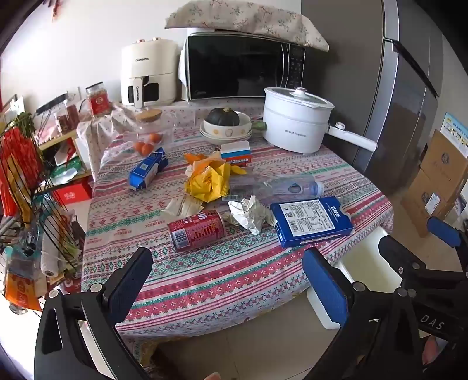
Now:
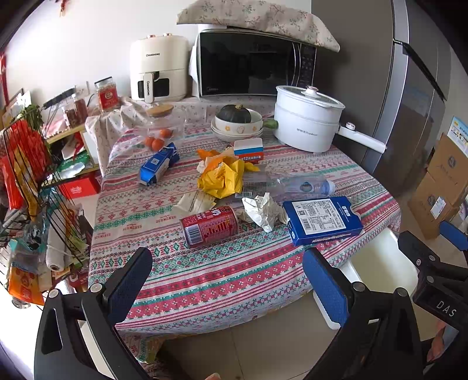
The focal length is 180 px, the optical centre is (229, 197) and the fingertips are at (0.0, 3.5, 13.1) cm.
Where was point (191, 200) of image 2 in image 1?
[178, 204]
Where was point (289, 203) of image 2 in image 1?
[277, 205]
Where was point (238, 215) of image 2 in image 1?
[225, 219]
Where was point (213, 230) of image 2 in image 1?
[200, 234]
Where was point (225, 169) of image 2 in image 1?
[211, 173]
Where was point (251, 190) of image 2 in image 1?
[237, 193]
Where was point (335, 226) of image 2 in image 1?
[323, 227]
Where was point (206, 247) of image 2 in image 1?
[194, 251]
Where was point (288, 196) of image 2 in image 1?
[277, 198]
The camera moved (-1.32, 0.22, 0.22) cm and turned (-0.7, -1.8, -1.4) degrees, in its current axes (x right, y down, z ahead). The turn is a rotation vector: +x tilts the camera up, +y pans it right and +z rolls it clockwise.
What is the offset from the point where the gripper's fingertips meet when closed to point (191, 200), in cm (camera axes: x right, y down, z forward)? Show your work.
In image 1: (178, 204)
Lens distortion: small
With the camera's turn undone = (178, 204) rotated by (0.7, 1.8, 1.4) degrees = (184, 201)
Parallax in x = 184 - 191 = -7 px, too small to triangulate
Depth by eye ~ 32.6 cm
Right of the camera = (x - centre x) * depth / focal length = (191 - 229) * 32.6 / 180 = -6.9 cm
Down from the camera = (y - centre y) * depth / focal length = (200 - 197) * 32.6 / 180 = 0.5 cm
Offset = (right, down, depth) - fingertips = (-6.9, 0.5, 32.6) - (0.0, 3.5, 13.1) = (-6.9, -3.0, 19.5) cm
Would closing now pinch that exact spot? no
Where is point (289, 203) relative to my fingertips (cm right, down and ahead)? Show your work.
In image 1: (277, 205)
Lens distortion: small
With the camera's turn undone = (277, 205) rotated by (0.7, 1.8, 1.4) degrees = (283, 204)
Parallax in x = 283 - 289 = -6 px, too small to triangulate
Depth by eye ~ 32.7 cm
Right of the camera ~ 11.5 cm
Down from the camera ~ 1.1 cm
Offset = (right, down, depth) - fingertips = (11.5, 1.1, 32.7) - (0.0, 3.5, 13.1) = (11.5, -2.4, 19.6) cm
Would closing now pinch that exact spot? no
